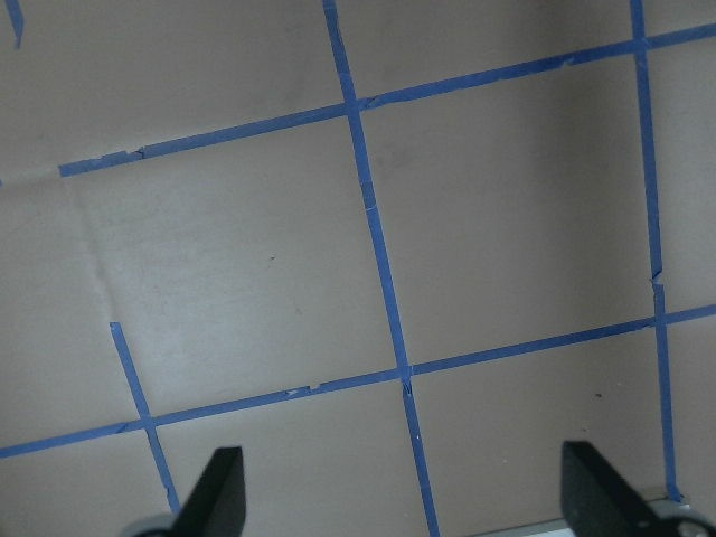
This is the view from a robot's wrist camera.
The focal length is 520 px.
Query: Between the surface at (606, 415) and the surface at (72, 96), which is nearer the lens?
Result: the surface at (72, 96)
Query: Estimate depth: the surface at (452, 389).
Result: 48.6 cm
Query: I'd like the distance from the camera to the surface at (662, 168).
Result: 44.1 cm
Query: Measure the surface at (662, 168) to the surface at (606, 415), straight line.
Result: 23.3 cm
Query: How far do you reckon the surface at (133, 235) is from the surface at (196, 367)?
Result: 13.1 cm
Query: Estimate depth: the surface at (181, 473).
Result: 50.3 cm
